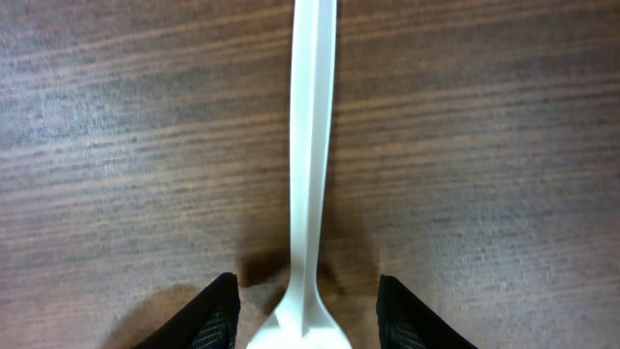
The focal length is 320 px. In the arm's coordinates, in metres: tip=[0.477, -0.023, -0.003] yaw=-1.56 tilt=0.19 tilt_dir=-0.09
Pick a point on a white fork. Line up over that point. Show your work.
White fork: at (300, 326)
Going straight down, the gripper lands at: (306, 283)
Error right in the picture ≈ -0.002 m
Error up in the picture ≈ -0.013 m
Picture right, in the arm's axes = (cos(yaw), sin(yaw)) = (cos(-1.56), sin(-1.56)) = (0.011, -1.000)
Picture up, in the arm's axes = (-sin(yaw), cos(yaw)) = (1.000, 0.011)
Move = error right × picture right + error up × picture up = -0.002 × (0.011, -1.000) + (-0.013) × (1.000, 0.011) = (-0.013, 0.002) m
Target = tip + move = (0.477, -0.023) + (-0.013, 0.002) = (0.464, -0.021) m
Length of the move = √((-0.013)² + 0.002²) = 0.013 m
Lined up before moving (within 0.02 m)? 0.013 < 0.02, so yes
